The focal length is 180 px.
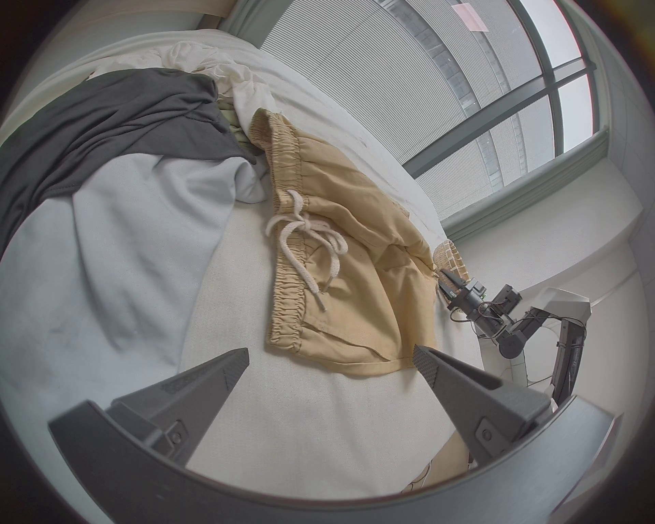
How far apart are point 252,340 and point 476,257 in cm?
221.6

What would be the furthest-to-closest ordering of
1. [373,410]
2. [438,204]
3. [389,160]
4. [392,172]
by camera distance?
[438,204]
[389,160]
[392,172]
[373,410]

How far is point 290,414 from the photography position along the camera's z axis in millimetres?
119

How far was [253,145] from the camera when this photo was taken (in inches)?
8.22

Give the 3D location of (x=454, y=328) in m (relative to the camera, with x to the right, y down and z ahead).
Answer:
(0.403, 0.208, 0.464)

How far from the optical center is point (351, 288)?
0.20m

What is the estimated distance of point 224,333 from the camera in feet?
0.39

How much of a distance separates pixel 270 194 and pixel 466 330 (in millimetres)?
842

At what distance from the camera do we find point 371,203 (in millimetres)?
181

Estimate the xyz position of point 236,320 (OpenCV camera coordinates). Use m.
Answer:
(-0.073, 0.046, 0.129)

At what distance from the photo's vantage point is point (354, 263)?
200mm

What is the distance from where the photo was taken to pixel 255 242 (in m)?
0.17

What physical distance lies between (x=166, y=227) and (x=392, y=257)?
281 mm

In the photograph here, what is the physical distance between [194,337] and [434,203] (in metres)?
1.88

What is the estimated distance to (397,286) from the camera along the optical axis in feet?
0.86

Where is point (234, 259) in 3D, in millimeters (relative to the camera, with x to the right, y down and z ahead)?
(-84, -4, 148)

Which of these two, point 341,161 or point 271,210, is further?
point 271,210

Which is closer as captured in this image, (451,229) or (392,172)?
(392,172)

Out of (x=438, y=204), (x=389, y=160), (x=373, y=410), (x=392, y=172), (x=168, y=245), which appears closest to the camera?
(x=168, y=245)

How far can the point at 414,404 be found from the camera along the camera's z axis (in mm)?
226

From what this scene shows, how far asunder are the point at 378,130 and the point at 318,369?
142.0cm

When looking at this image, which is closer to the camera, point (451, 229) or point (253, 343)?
point (253, 343)

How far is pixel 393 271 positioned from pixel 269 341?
8.26 inches
